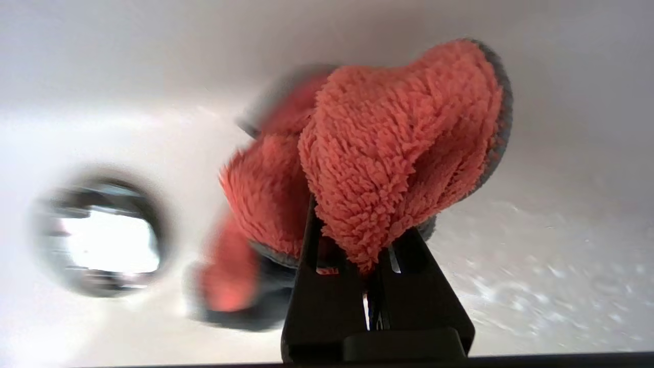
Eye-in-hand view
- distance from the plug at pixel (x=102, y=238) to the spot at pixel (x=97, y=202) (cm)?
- ~2.1 cm
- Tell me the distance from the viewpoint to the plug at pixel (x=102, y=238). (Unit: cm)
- ~18.4 cm
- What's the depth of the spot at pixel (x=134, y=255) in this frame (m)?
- ~0.184 m
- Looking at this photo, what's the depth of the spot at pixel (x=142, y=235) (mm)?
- ~182 mm
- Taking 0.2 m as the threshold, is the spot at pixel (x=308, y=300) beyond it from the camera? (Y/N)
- N
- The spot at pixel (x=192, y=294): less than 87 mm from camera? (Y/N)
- N
